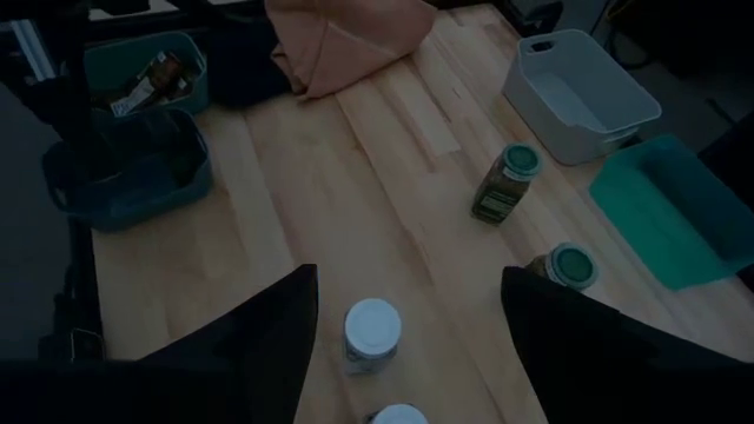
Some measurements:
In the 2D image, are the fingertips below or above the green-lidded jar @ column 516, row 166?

below

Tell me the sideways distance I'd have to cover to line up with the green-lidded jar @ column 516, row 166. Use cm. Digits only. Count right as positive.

13

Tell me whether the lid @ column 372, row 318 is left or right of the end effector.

left

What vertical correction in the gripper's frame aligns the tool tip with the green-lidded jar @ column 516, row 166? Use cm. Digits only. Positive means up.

-4

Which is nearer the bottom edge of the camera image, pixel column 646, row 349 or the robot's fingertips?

pixel column 646, row 349

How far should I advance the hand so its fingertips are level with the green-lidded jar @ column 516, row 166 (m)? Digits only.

0.30

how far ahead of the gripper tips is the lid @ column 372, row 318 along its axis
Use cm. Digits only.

16

